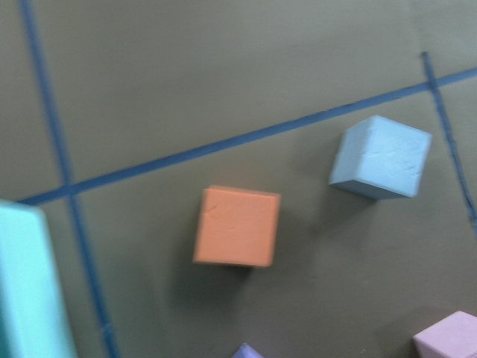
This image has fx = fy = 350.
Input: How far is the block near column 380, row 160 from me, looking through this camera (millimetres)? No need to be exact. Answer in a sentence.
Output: Along the camera's viewing axis, the block near column 380, row 160 is 314 mm out.
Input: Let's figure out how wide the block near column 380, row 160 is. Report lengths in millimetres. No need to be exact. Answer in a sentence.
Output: The width across the block near column 380, row 160 works out to 83 mm.
